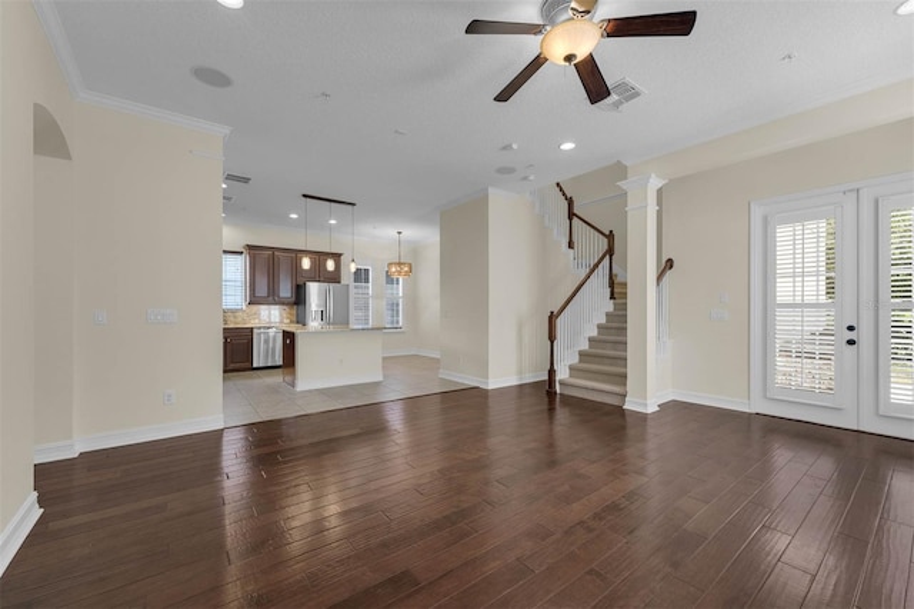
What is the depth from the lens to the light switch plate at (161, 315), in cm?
353.5
